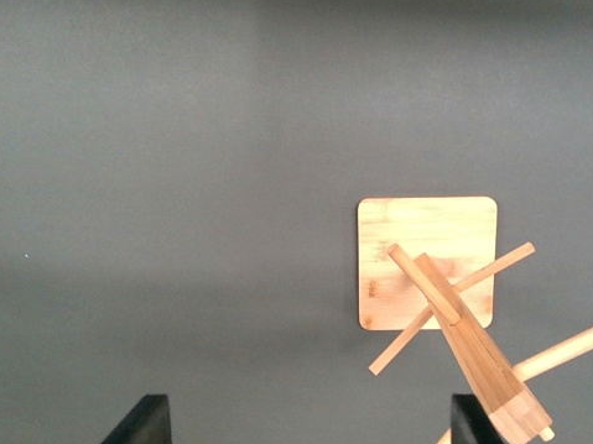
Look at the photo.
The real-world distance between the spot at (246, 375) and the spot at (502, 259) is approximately 0.35 m.
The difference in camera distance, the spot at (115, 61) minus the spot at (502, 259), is 0.15 m.
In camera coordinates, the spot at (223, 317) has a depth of 0.60 m.
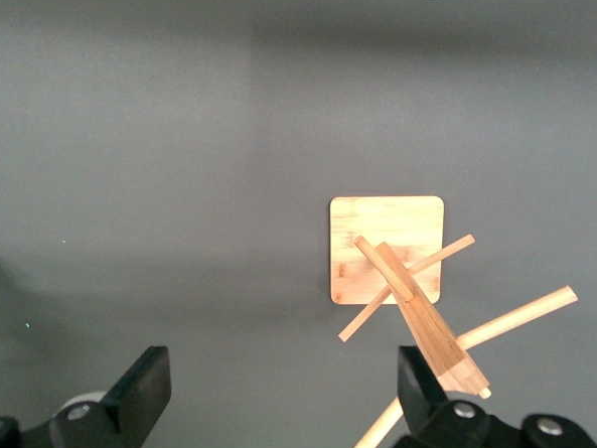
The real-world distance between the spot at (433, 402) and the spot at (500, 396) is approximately 0.61 m.
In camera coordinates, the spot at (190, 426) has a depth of 0.65 m.
